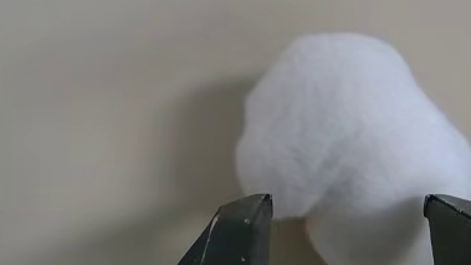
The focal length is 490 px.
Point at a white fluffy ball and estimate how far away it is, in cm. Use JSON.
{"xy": [349, 149], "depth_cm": 10.5}
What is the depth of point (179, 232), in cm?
12.0
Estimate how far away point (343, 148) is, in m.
0.106
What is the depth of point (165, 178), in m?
0.126
